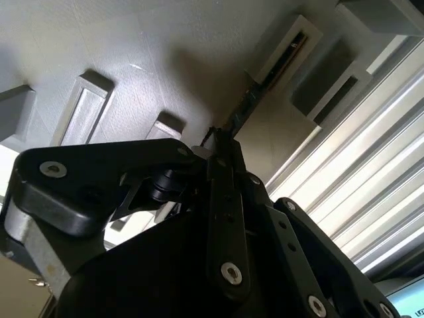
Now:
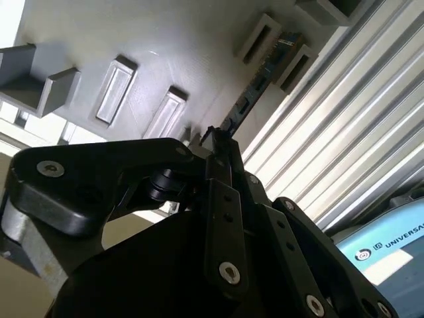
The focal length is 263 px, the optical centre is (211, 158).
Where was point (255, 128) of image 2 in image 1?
[272, 167]
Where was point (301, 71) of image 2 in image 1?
[344, 98]
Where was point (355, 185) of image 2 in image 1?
[391, 232]
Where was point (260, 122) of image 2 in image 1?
[280, 159]
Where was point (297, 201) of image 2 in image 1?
hidden
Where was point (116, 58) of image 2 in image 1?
[82, 75]
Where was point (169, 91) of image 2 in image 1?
[158, 119]
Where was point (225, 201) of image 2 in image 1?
on the gripper
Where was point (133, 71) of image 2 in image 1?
[107, 92]
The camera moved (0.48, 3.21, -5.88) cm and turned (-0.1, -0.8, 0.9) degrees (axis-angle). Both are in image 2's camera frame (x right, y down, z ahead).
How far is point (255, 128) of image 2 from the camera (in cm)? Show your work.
Match in image 1: (272, 167)
Lens distortion: small
Corrected for the turn = (272, 167) rotated by (0.1, 0.8, -0.9) degrees = (276, 166)
Parallax in y = 166 - 128 = 38 px
Pixels from centre = 166 - 158 = 8 px
Depth = (focal length * move down - pixels from centre * move ahead) / parallax = (263 * 3.21 - 8 * (-5.88)) / 38 = (844.23 - (-47.04)) / 38 = 891.27 / 38 = 23.5 cm
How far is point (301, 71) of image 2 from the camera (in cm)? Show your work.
Match in image 1: (344, 98)
Lens distortion: small
Corrected for the turn = (344, 98) rotated by (0.1, 0.8, -0.9) degrees = (348, 95)
Parallax in x = 348 - 301 = 47 px
Pixels from centre = 348 - 211 = 137 px
Depth = (focal length * move right - pixels from centre * move ahead) / parallax = (263 * 0.48 - 137 * (-5.88)) / 47 = (126.24 - (-805.56)) / 47 = 931.8 / 47 = 19.8 cm
